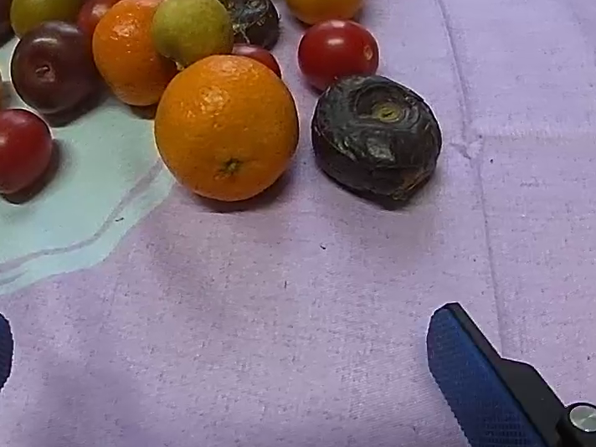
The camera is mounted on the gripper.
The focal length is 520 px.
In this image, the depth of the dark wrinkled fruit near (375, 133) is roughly 15.6 cm.
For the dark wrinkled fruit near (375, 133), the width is 4.2 cm.
